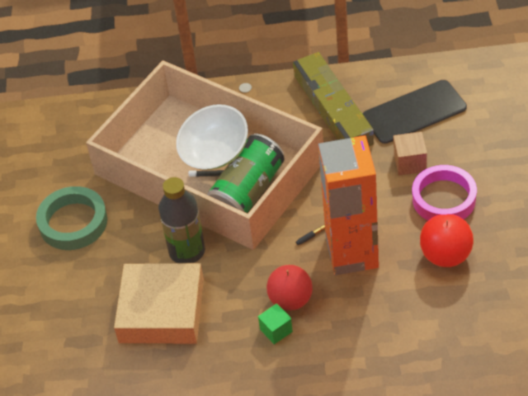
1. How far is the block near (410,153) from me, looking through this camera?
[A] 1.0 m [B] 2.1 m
[B]
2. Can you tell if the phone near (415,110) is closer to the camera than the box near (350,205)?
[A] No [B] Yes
[A]
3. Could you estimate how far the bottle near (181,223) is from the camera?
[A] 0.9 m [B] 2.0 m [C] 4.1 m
[B]
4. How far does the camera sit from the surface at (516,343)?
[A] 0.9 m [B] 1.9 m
[B]
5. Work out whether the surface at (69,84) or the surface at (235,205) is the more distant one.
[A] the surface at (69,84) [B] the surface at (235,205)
[A]
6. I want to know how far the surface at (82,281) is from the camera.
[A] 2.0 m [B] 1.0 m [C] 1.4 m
[A]
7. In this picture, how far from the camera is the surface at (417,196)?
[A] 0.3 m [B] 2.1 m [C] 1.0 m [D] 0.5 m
[B]
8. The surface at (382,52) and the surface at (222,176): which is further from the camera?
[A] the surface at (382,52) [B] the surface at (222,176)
[A]
